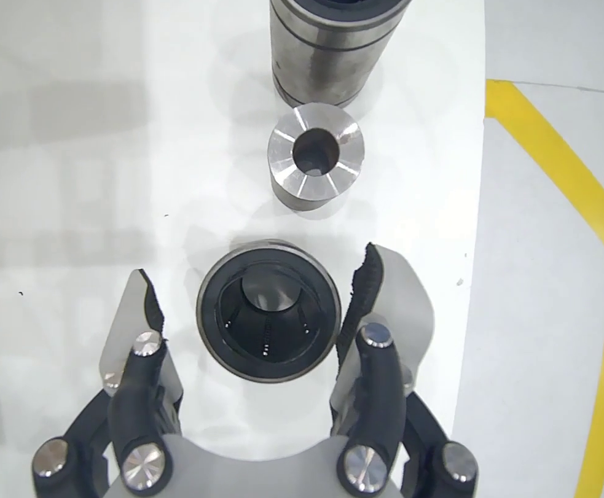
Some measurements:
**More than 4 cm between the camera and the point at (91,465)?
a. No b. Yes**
b. Yes

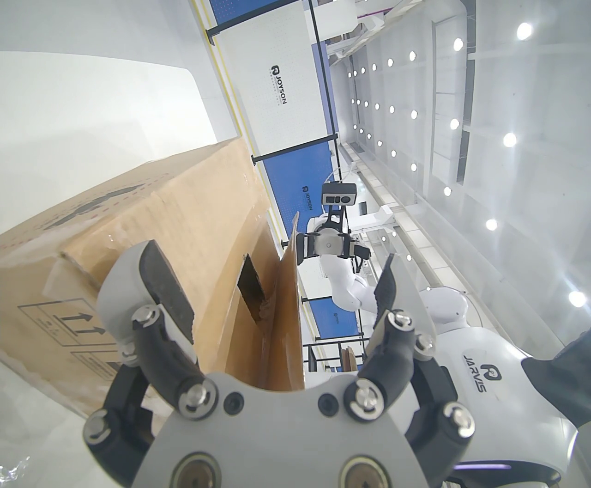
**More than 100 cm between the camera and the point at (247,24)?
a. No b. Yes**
b. Yes

